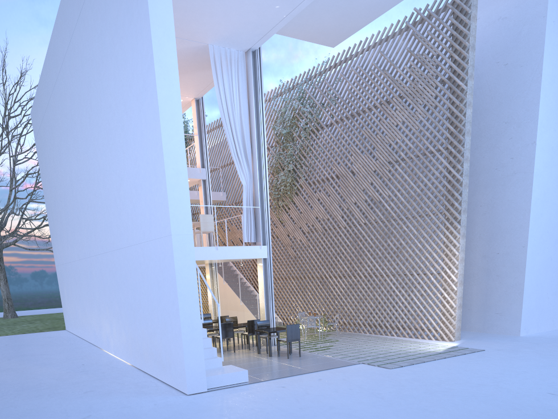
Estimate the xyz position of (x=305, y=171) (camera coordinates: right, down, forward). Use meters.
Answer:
(0.46, -0.58, 8.95)

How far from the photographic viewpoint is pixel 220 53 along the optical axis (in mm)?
6915

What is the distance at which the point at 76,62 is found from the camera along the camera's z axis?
21.9 ft

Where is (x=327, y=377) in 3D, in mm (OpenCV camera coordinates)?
(491, 1578, 4457)

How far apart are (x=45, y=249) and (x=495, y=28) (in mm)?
13668

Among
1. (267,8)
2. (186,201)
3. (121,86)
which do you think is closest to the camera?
(186,201)

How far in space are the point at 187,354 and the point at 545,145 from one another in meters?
5.51

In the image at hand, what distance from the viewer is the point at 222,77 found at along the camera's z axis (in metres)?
6.90

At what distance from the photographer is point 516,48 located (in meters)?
7.22

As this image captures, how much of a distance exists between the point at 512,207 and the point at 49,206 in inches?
334

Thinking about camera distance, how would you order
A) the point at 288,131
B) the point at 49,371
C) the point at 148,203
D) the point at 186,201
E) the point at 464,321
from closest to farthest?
1. the point at 186,201
2. the point at 148,203
3. the point at 49,371
4. the point at 464,321
5. the point at 288,131

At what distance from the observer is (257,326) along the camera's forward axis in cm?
616

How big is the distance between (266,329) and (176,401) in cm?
234

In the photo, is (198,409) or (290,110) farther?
(290,110)

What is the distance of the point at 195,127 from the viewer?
860 centimetres

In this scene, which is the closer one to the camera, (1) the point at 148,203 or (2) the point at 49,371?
(1) the point at 148,203

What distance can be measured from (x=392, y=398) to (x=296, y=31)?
511 centimetres

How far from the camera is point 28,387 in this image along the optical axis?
4.62 m

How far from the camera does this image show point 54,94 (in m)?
8.18

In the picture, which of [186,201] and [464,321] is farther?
[464,321]

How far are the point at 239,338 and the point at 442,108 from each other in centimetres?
420

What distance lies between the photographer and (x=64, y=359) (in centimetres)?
632

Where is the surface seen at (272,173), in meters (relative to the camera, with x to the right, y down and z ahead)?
(-0.12, -0.60, 9.65)
